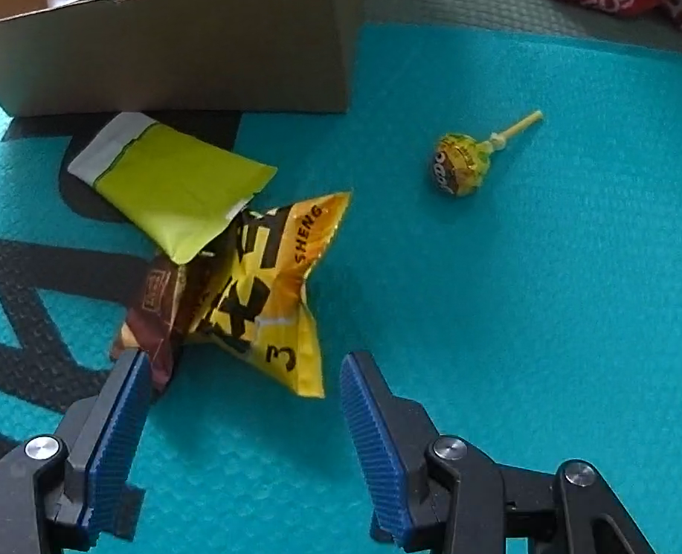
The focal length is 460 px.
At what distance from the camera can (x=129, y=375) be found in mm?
99

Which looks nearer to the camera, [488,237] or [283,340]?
[283,340]

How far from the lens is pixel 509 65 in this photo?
8.79 inches

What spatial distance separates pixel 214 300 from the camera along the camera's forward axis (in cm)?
16.1

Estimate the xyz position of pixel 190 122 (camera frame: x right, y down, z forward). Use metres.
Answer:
(-0.077, -0.081, 0.222)

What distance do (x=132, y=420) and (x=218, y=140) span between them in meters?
0.161

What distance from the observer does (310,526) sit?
15.3cm

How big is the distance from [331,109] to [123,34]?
4.16 inches

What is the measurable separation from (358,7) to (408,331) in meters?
0.178

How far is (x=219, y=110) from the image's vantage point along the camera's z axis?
0.728 feet

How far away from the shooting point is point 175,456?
0.539 ft

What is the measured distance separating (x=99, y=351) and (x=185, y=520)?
0.276 ft

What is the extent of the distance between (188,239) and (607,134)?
0.212 metres

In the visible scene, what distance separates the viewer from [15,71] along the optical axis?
18.8cm

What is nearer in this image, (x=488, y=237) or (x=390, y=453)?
(x=390, y=453)

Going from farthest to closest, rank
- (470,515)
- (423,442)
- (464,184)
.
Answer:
(464,184) > (423,442) > (470,515)

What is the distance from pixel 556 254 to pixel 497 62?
113 millimetres

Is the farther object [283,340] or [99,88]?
[99,88]

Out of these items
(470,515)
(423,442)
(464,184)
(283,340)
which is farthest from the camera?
(464,184)

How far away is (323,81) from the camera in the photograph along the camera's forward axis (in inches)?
7.76

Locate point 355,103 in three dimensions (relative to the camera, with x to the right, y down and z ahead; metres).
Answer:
(0.009, -0.087, 0.220)

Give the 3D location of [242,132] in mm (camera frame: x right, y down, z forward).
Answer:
(-48, -72, 218)

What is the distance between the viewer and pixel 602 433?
16.0 centimetres
